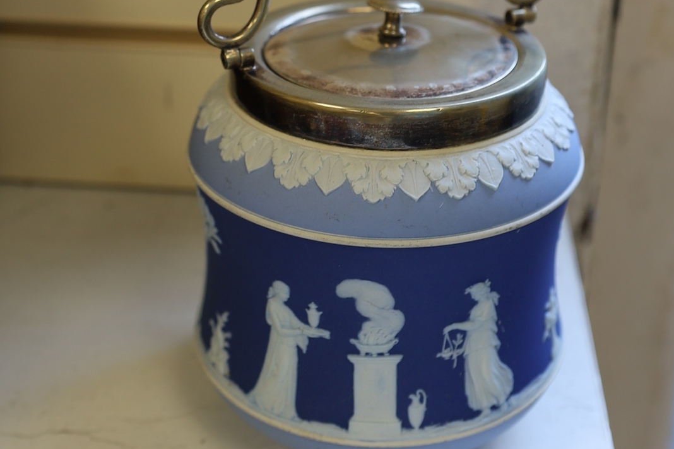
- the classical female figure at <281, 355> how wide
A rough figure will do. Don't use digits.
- Two centimetres
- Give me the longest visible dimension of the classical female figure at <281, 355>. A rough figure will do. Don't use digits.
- Four centimetres
